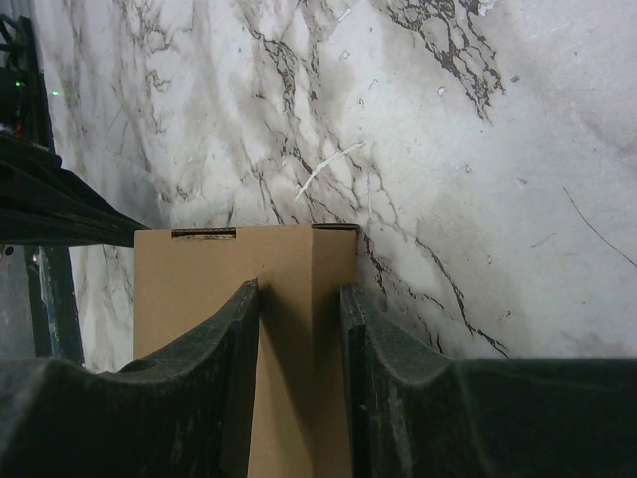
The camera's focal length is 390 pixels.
Of pixel 163,451 and pixel 510,182, the shallower in depth is pixel 163,451.
Pixel 581,88 and pixel 53,460 are 5 inches apart.
Pixel 510,182 lies at a distance from pixel 163,451 of about 5 inches.
In camera coordinates, pixel 581,88 has a depth of 4 inches.
Between pixel 222,407 and pixel 376,89, the more distant from the lens is pixel 376,89.
